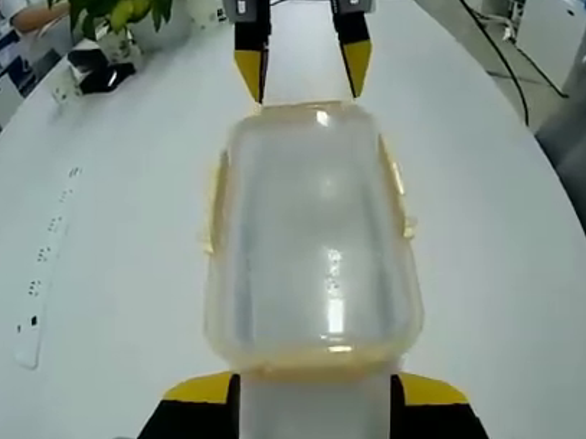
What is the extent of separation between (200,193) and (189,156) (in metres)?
0.06

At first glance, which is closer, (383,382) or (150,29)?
(383,382)

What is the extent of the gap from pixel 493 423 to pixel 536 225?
18.2 cm

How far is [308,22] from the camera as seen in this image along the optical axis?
19.26 inches

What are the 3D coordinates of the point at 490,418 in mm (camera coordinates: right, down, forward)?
(135, 137, 144)

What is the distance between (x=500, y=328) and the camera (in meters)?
0.18

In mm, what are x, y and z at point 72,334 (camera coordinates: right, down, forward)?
(-212, 104, 218)

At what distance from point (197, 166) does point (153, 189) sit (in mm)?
54

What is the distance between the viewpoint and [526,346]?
16.6cm

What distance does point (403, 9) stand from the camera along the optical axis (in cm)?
51.8

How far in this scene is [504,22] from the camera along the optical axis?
6.463 feet

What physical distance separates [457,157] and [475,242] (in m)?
0.10

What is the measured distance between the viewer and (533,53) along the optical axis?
5.432 feet

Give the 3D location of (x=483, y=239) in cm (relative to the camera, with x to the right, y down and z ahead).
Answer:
(15.9, 1.5, 21.9)

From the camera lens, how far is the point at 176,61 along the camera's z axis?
469 millimetres

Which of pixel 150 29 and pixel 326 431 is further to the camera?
pixel 150 29

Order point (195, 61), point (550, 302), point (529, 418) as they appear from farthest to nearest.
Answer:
point (195, 61)
point (550, 302)
point (529, 418)

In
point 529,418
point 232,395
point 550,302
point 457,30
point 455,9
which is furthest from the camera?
point 455,9

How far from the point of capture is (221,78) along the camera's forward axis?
400 mm

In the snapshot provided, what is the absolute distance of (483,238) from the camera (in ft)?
0.72

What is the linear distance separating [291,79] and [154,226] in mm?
250

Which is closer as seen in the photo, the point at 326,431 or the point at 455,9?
the point at 326,431

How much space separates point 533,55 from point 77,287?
299.4 cm
